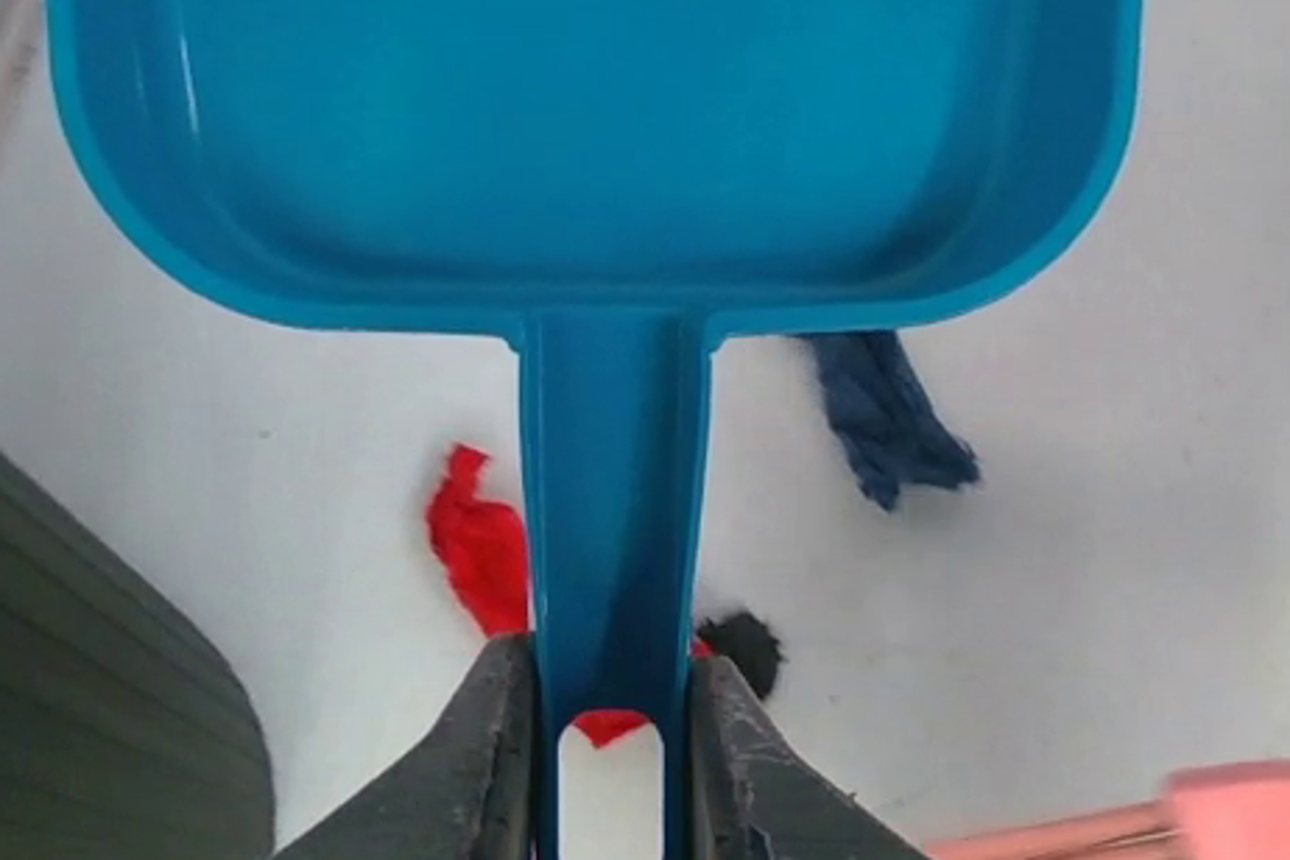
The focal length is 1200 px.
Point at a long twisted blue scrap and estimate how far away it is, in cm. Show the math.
Position in the image: (900, 448)
Edge pixels: (835, 435), (926, 392)
Apparent span = √((926 − 835)² + (435 − 392)²) = 101 px
Actual span ≈ 3.4 cm
Distance = focal length × actual span ÷ apparent span = 1200 × 3.4 ÷ 101 = 40.4 cm
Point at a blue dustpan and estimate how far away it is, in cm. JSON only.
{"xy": [604, 118], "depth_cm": 14.1}
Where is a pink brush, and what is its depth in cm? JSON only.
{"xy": [1263, 830], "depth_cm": 20.1}
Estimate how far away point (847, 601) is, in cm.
39.7
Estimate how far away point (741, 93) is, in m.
0.142
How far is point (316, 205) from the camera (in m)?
0.139
